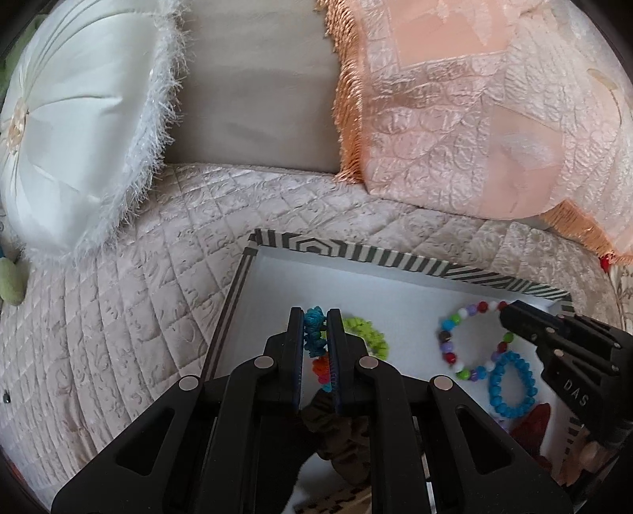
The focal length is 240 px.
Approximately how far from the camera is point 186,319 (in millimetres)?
169

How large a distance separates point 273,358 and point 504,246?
29.2 cm

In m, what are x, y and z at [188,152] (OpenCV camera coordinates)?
(-0.176, -0.150, 0.287)

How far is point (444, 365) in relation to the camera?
5.98 inches

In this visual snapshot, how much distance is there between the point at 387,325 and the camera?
169 millimetres

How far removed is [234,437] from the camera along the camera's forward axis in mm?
46

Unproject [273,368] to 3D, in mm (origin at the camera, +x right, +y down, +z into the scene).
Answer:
(-13, 36, 75)

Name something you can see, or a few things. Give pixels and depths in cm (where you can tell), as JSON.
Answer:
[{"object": "peach brocade throw", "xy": [475, 118], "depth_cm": 17.9}, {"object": "round white satin cushion", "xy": [75, 130]}, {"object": "white tray", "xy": [396, 263], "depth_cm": 17.2}, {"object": "knotted multicolour bracelet", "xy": [315, 334]}, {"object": "quilted beige bedspread", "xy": [131, 316], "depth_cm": 16.3}, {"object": "grey upholstered backrest", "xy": [253, 99], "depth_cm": 22.9}]

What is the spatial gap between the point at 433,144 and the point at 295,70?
0.159m

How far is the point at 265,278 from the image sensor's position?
0.606 ft

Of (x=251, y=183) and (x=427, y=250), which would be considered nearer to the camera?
(x=427, y=250)

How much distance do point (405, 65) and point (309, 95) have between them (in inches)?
4.48

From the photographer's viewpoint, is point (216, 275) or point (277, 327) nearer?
point (277, 327)

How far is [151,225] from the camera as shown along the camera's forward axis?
0.216m

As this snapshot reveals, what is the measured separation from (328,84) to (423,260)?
0.639 feet

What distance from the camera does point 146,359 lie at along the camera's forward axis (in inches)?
5.76

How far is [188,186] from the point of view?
0.260 meters

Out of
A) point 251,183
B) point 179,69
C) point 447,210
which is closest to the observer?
point 179,69
